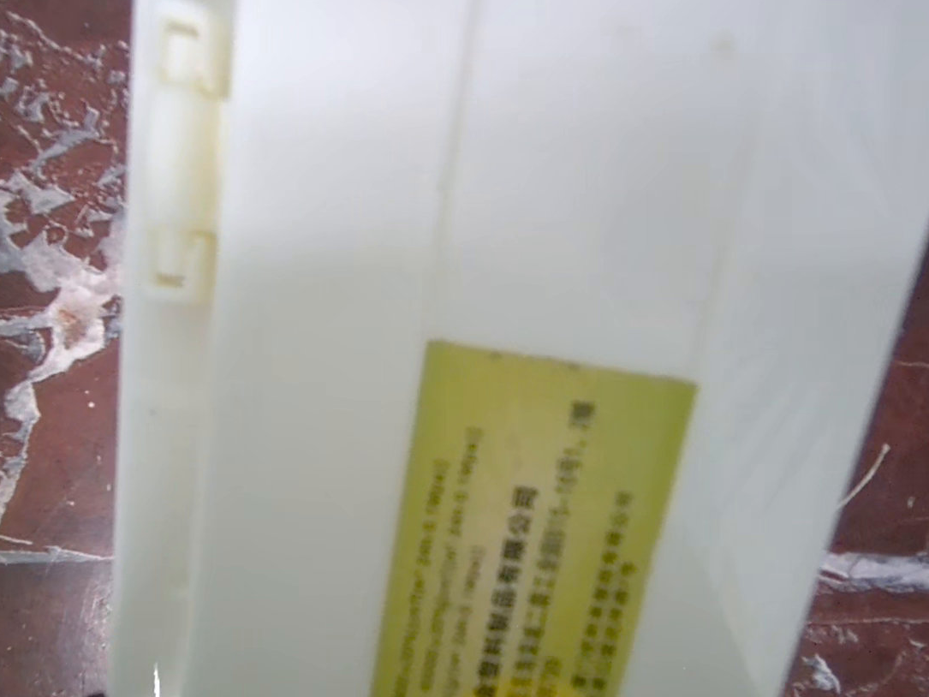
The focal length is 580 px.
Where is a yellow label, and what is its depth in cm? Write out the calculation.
Position in the image: (548, 447)
Edge pixels: (381, 626), (623, 667)
Span in pixels = √((623 − 381)² + (667 − 626)²) = 245 px
True span ≈ 3.0 cm
Depth = focal length × true span / span in pixels = 580 × 3.0 / 245 = 7.1 cm
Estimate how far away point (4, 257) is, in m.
0.155
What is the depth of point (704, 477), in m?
0.067
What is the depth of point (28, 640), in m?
0.179
